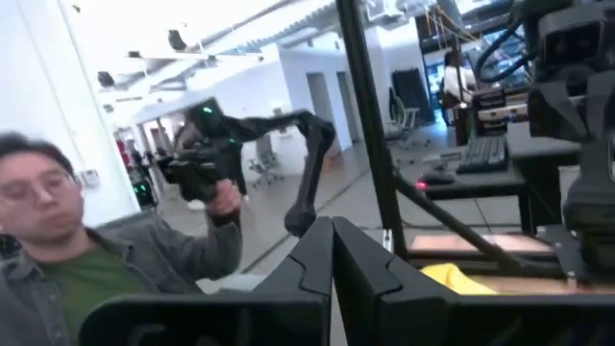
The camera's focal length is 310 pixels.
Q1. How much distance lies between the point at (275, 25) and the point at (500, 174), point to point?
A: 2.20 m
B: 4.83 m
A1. B: 4.83 m

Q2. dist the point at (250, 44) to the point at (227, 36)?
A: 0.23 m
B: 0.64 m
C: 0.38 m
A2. C: 0.38 m

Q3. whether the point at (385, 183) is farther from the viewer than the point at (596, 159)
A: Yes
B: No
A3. A: Yes

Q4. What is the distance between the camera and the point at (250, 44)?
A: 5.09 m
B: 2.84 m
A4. A: 5.09 m

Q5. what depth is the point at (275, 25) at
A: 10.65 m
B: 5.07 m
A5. B: 5.07 m

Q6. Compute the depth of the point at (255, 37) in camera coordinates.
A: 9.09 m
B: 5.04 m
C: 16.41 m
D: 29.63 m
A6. B: 5.04 m

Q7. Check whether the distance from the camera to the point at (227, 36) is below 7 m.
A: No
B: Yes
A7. B: Yes

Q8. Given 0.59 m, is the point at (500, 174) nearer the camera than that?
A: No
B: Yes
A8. A: No

